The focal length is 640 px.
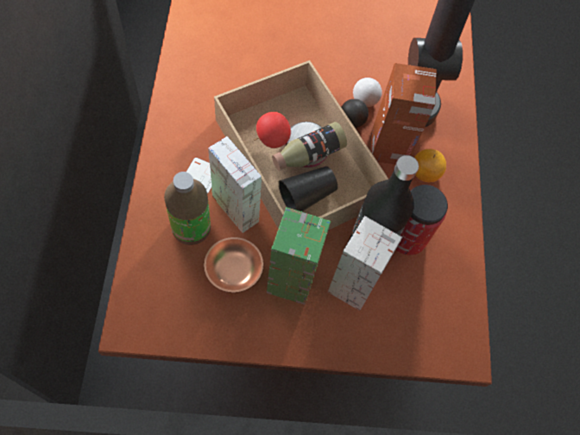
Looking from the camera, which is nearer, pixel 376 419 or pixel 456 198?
pixel 456 198

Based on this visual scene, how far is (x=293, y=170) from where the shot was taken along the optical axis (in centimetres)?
119.7

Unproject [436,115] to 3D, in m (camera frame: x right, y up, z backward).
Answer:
(0.287, 0.201, -1.240)

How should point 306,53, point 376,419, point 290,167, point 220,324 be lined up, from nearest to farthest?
1. point 220,324
2. point 290,167
3. point 306,53
4. point 376,419

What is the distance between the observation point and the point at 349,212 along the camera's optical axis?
1128 mm

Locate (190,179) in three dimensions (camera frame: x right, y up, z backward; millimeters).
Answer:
(-152, 57, -981)

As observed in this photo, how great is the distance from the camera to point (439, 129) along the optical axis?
49.78 inches

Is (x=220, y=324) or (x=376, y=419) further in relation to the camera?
(x=376, y=419)

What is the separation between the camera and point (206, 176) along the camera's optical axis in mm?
1181

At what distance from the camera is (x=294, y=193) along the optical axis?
1101 millimetres

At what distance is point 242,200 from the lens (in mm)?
1024

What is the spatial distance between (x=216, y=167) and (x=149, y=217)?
184 mm

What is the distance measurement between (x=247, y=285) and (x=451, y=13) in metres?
0.557

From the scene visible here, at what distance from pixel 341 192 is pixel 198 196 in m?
0.298

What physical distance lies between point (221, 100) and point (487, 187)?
3.824 feet

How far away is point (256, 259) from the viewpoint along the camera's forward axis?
43.42 inches

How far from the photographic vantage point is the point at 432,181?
118.6cm
